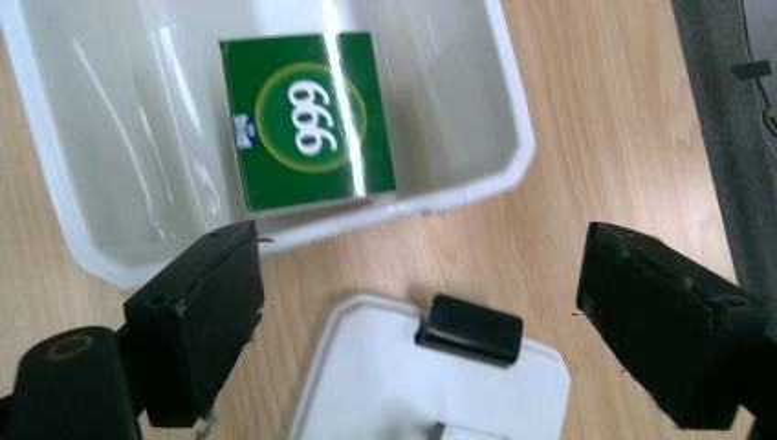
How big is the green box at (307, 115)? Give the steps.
Actual size ≈ 8.4 cm
Endpoints: (296, 37), (321, 204)
Size in the image = sqrt((321 - 296)^2 + (204 - 37)^2) = 169 px
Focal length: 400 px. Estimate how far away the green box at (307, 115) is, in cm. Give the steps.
Distance from the camera = focal length * actual size / size in the image = 400 * 8.4 / 169 = 19.9 cm
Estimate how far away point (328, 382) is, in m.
0.24
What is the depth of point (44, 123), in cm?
11.8
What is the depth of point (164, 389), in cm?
6.5
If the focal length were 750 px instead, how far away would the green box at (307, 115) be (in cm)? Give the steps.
Distance from the camera = focal length * actual size / size in the image = 750 * 8.4 / 169 = 37.3 cm
